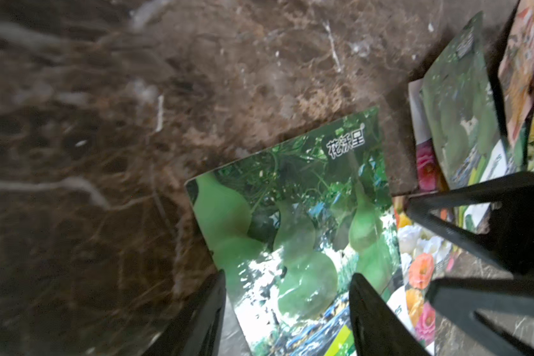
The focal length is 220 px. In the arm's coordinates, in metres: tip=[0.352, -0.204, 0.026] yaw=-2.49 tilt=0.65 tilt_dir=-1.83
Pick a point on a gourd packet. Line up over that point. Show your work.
Gourd packet: pixel (288, 211)
Spot straight below the gripper: (268, 268)
Gap right in the image ≈ 0.010 m
Gap up in the image ≈ 0.026 m
Image right, in the arm's axes = (cos(yaw), sin(yaw)) = (cos(-2.49), sin(-2.49)) = (-0.795, -0.606)
Image up, in the arm's axes = (-sin(yaw), cos(yaw)) = (0.606, -0.795)
Move = gap right × image right + gap up × image up = 0.010 × (-0.795, -0.606) + 0.026 × (0.606, -0.795) = (0.008, -0.027) m
Target = tip + move = (0.352, -0.204) + (0.008, -0.027) = (0.360, -0.231) m
Length of the move = √(0.008² + (-0.027)²) = 0.028 m
Lined up already (within 0.02 m)? 0.028 ≥ 0.02, so no
